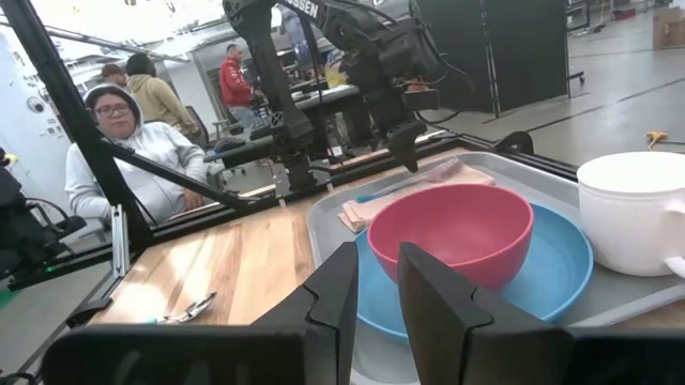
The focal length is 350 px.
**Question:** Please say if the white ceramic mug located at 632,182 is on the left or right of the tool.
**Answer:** Confirmed: right.

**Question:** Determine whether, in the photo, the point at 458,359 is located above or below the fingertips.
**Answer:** In the photo, the point at 458,359 is below the fingertips.

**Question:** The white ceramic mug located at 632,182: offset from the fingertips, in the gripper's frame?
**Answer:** It's 231 mm right, 36 mm down and 177 mm forward in the gripper's frame.

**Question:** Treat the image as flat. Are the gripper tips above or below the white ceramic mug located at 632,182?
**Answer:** In the image, the gripper tips are below the white ceramic mug located at 632,182.

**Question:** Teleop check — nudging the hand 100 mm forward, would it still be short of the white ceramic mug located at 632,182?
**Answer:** yes

